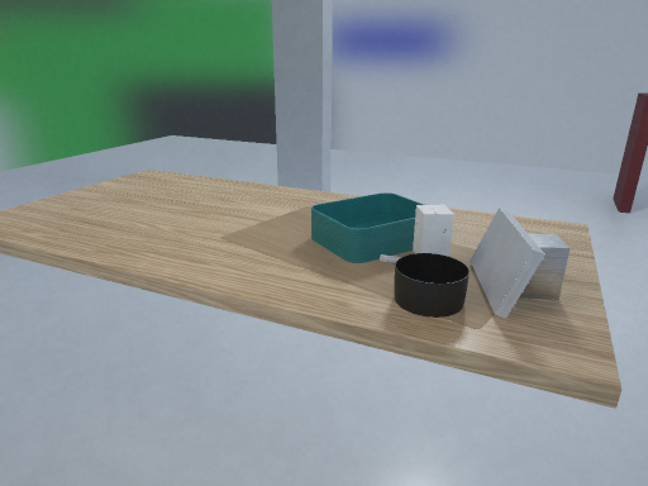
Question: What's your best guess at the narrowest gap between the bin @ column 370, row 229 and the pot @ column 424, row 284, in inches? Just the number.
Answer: 4.1

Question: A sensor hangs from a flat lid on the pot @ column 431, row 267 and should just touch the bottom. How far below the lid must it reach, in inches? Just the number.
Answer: 1.8

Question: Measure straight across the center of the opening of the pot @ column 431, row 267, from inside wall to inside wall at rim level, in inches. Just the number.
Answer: 4.0

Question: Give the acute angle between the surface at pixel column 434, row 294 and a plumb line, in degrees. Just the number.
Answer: 1

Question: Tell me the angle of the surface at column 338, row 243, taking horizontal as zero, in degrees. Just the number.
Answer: 90

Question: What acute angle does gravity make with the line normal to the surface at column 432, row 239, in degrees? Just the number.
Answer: 90

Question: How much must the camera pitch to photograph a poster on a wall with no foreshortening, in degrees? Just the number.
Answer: 22

